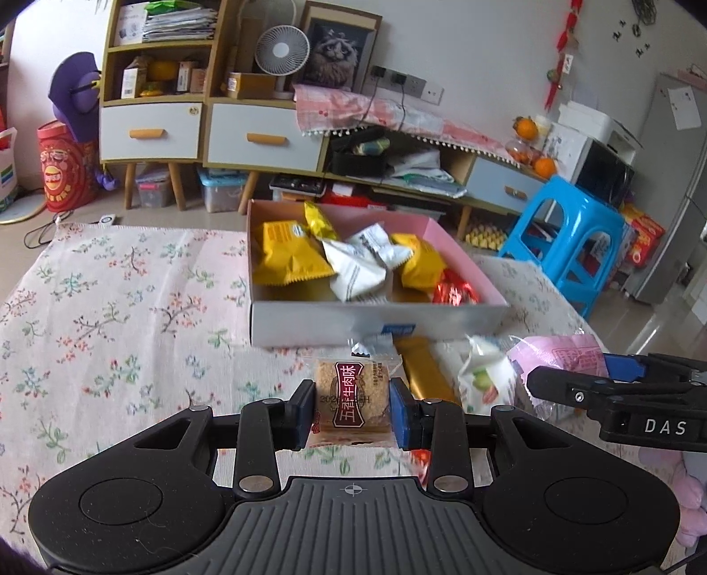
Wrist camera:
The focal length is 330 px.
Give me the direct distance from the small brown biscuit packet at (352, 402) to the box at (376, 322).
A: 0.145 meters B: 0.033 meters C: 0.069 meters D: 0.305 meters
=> A
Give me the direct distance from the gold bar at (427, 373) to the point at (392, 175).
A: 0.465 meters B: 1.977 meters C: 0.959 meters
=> C
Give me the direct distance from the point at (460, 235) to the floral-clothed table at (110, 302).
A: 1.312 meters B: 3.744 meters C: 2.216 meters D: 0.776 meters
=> A
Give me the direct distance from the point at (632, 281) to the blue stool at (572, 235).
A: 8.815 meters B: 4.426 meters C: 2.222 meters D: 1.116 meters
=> D
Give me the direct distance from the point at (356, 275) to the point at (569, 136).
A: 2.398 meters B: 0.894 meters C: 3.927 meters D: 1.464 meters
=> D
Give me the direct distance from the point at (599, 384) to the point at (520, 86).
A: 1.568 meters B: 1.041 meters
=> A
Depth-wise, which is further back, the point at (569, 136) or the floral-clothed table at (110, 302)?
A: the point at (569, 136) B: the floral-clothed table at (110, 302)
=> A
